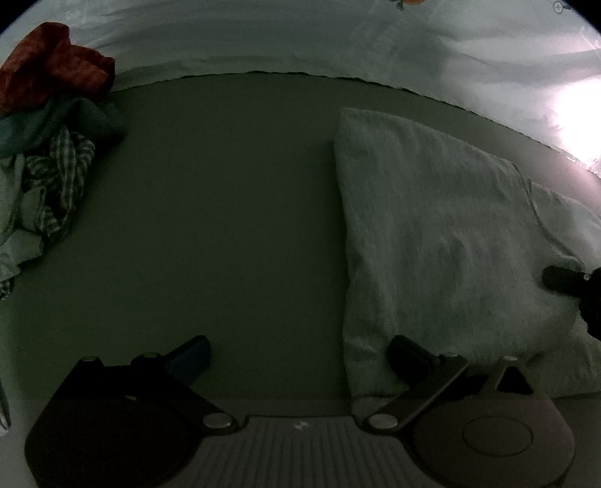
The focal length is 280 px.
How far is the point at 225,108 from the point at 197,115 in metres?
0.031

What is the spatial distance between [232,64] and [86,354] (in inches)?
15.17

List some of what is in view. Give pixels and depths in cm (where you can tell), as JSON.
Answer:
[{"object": "pale grey-white towel", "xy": [432, 233], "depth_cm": 18.3}, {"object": "rust-red cloth", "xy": [53, 64]}]

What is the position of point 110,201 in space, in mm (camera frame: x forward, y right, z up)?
(194, -166, 62)

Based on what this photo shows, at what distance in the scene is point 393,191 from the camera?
19.1 centimetres

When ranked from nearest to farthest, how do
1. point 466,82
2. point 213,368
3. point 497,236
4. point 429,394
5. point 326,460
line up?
point 326,460 < point 429,394 < point 213,368 < point 497,236 < point 466,82

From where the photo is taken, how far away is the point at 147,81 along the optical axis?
29.7cm

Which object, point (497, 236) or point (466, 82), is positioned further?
point (466, 82)

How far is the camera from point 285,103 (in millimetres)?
272

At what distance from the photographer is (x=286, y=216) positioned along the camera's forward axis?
19.8cm

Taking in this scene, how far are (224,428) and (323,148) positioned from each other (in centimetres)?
23.7

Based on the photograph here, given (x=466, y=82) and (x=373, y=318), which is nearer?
(x=373, y=318)

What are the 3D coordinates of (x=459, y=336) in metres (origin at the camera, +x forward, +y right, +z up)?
(0.152, 0.097, -0.039)

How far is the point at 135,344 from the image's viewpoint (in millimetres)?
147

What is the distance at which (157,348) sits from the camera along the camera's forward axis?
0.148 metres

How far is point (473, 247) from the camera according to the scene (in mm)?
182

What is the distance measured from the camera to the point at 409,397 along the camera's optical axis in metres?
0.071

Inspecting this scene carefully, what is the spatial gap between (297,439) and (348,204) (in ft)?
0.521
